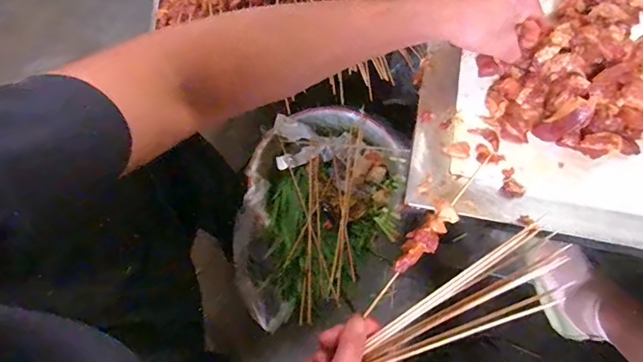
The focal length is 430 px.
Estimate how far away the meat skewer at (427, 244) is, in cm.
39.1
